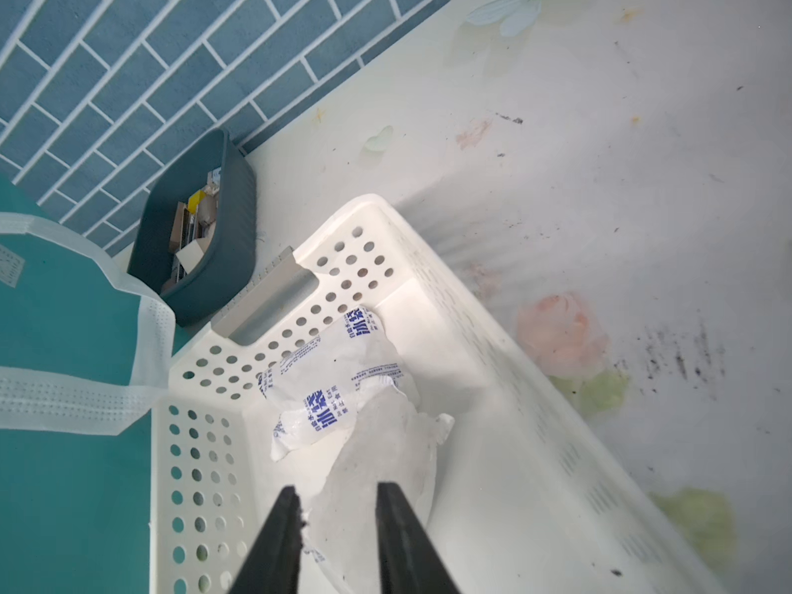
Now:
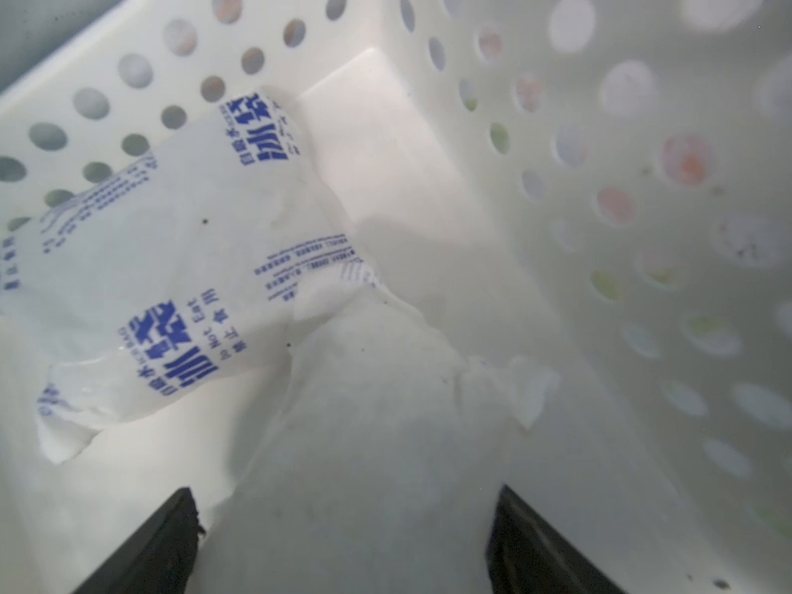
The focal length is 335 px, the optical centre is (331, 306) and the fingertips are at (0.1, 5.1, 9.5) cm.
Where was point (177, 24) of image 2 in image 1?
[329, 293]
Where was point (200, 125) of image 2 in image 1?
[337, 322]
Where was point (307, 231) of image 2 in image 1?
[374, 362]
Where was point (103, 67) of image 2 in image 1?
[306, 310]
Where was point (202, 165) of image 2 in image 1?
[336, 338]
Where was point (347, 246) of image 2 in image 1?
[396, 369]
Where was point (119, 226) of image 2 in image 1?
[306, 363]
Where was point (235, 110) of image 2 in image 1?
[349, 316]
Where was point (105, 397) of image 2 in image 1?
[296, 428]
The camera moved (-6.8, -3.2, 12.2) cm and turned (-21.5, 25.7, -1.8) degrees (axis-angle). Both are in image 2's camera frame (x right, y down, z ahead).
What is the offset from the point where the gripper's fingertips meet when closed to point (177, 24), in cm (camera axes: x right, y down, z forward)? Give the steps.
In image 1: (329, 293)
Lens distortion: small, but non-square pixels can throw off triangulation
Depth by eye ≈ 8.8 cm
Right of the camera ≈ -4.1 cm
Down from the camera ≈ -6.9 cm
From the fingertips = (right, down, depth) - fingertips = (-4.1, -6.9, 8.8) - (0.1, 5.1, 9.5) = (-4.2, -12.0, -0.7) cm
Would closing now pinch that exact spot? no
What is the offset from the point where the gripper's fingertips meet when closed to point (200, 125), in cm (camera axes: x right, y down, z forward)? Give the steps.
In image 1: (337, 322)
Lens distortion: small, but non-square pixels can throw off triangulation
Depth by eye ≈ 10.1 cm
Right of the camera ≈ -4.0 cm
Down from the camera ≈ -5.1 cm
From the fingertips = (right, down, depth) - fingertips = (-4.0, -5.1, 10.1) - (0.1, 5.1, 9.5) = (-4.1, -10.2, 0.6) cm
Would closing now pinch that exact spot? no
